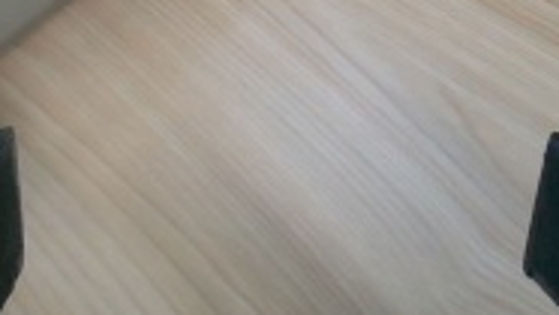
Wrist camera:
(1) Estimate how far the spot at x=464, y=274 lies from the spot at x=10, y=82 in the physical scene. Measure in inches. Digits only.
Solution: 7.0
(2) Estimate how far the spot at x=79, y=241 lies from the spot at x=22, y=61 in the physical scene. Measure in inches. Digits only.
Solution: 3.3
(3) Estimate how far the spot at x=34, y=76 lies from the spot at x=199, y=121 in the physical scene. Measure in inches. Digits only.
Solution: 2.8
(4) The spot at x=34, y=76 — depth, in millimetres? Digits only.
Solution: 246
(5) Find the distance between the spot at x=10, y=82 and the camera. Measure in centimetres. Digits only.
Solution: 24.6
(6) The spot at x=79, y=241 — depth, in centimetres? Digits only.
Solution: 21.5
